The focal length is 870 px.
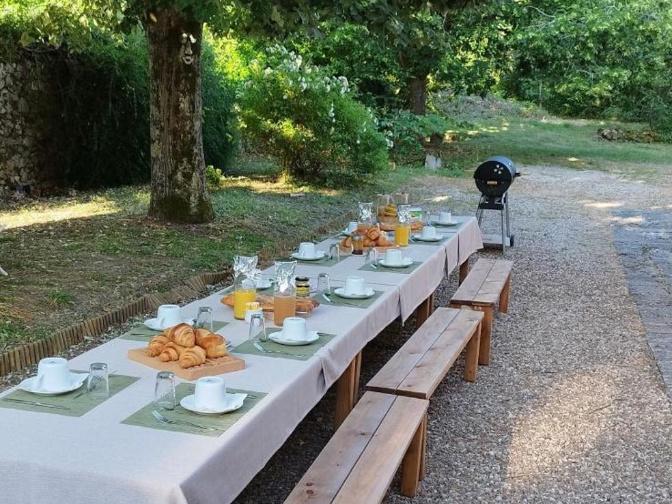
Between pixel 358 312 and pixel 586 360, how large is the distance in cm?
221

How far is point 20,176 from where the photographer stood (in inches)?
414

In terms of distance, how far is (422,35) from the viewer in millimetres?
8416

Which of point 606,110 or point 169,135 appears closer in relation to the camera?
point 169,135

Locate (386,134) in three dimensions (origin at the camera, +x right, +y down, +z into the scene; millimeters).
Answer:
(759, -1790, 13310)

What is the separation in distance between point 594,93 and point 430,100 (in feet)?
10.2

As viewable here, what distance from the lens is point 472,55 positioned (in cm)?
1550

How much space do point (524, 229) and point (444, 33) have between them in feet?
16.4

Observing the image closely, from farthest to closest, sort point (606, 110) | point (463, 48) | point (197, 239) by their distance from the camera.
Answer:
point (606, 110), point (463, 48), point (197, 239)

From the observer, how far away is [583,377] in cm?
509

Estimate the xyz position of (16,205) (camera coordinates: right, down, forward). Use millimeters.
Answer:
(-3669, -529, 9918)

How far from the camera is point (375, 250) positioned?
5045mm

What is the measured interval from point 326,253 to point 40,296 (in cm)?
207

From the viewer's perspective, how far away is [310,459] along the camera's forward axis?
384 cm

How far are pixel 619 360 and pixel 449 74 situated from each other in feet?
34.9

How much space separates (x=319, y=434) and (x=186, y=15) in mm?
4185

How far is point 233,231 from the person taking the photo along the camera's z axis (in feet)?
28.2

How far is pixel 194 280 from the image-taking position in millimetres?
6625

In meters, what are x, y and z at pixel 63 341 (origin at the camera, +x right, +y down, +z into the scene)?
(-1.61, 0.53, 5.09)

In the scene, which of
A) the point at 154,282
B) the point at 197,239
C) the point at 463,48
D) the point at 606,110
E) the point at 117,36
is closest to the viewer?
the point at 154,282

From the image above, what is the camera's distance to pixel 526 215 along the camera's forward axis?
11019mm

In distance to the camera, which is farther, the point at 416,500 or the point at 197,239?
the point at 197,239

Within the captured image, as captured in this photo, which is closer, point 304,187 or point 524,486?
point 524,486
